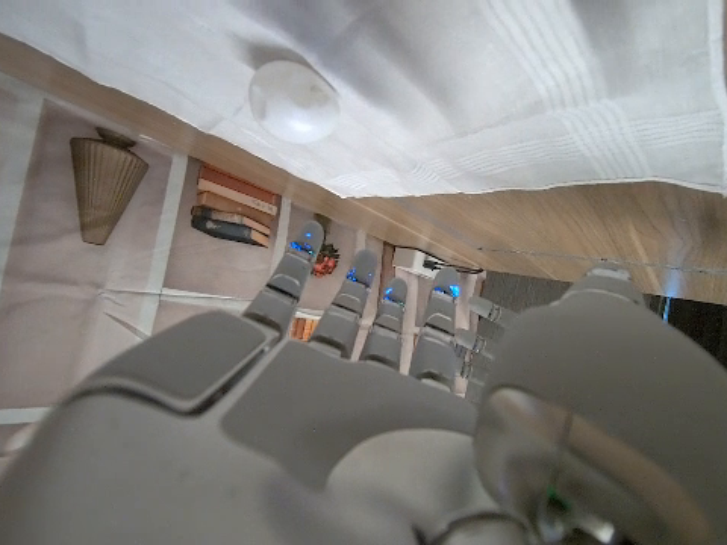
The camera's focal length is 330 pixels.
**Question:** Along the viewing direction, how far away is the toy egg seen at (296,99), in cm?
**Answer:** Approx. 20.3 cm

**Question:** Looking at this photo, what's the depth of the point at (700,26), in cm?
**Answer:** Approx. 11.5 cm

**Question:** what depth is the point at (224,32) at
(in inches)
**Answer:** Approx. 8.1 in

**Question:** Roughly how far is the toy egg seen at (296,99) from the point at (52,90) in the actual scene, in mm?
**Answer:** Approx. 361 mm

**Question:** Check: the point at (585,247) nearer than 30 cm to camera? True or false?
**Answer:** False

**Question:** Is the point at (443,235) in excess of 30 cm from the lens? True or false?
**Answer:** True

